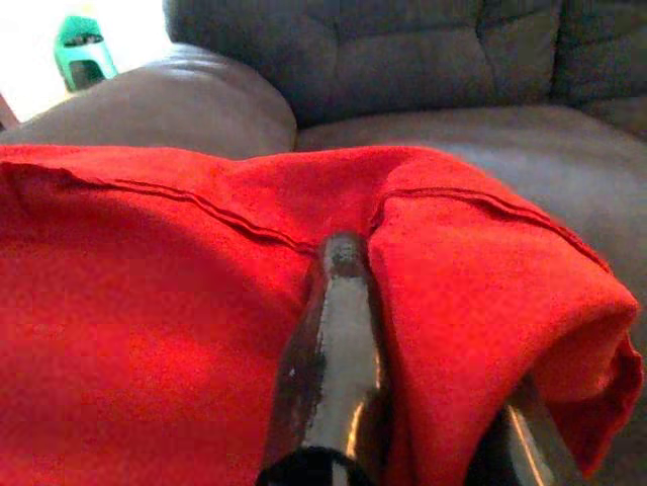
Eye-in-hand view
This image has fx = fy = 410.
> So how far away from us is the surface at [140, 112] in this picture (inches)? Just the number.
16.2
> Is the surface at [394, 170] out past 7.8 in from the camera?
No.
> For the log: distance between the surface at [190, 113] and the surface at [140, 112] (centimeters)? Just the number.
5.3
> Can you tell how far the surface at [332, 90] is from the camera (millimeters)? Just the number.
684
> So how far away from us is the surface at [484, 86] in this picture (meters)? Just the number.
0.693
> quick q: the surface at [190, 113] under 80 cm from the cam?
Yes.
